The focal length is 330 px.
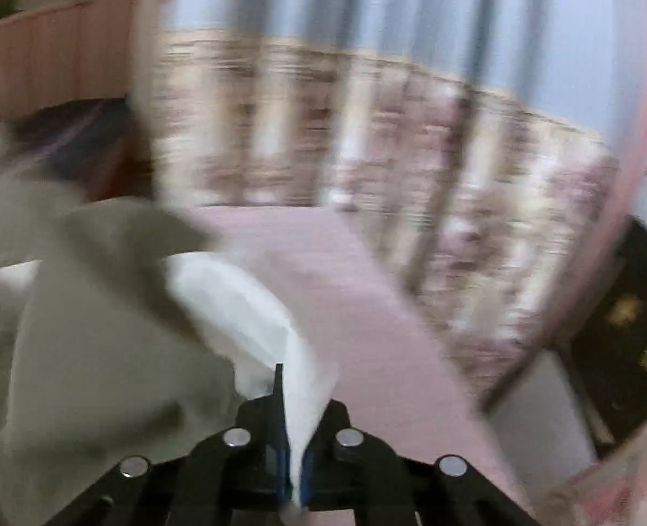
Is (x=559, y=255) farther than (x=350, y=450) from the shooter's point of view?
Yes

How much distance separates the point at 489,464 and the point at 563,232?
459 millimetres

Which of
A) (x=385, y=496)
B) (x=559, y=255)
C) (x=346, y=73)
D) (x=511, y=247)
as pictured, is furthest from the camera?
(x=511, y=247)

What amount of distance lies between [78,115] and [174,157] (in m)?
2.203

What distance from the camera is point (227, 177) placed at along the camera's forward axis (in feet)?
1.366

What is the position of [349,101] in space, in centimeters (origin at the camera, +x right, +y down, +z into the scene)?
(4.0, -22.3, 42.1)

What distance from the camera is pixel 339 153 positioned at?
1.524ft

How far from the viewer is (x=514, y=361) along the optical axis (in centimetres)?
62.6

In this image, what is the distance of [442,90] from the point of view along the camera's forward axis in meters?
0.412

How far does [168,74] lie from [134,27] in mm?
2737

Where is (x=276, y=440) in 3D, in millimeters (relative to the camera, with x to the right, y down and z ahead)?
(-11, 45, 76)

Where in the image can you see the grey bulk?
(89,340)

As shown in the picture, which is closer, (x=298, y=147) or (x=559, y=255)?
(x=298, y=147)

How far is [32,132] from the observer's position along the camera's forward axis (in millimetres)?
1420

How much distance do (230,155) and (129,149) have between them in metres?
1.908

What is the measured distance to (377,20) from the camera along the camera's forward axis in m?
0.346

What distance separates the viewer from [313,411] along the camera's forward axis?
8.6 centimetres

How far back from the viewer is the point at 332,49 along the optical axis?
36.8 centimetres
